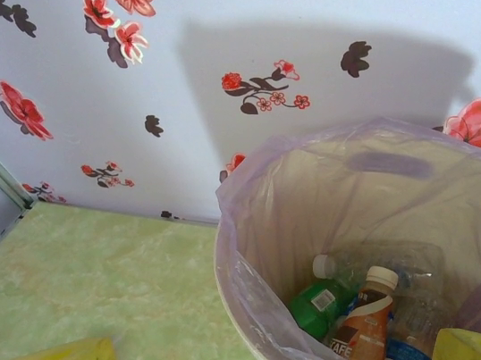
Question: Can you tell me whether moving the gripper 0.099 m forward would leave its fingertips short of the white cap at (381, 275)? Yes or no?
Answer: Yes.

Question: To back the gripper away from the white cap at (381, 275) along the image's horizontal axis, should it move left or right?
Answer: Left.

Question: Would moving right or moving left take the gripper toward the orange-brown bottle?
Answer: Right.

Question: If the robot picked up the orange-brown bottle and carried it over to the white cap at (381, 275), would it move up or down in the image?
Answer: Up.

Question: Would the fingertips overshoot the level of the orange-brown bottle were the gripper moved 0.3 m forward along its axis? Yes or no?
Answer: Yes.

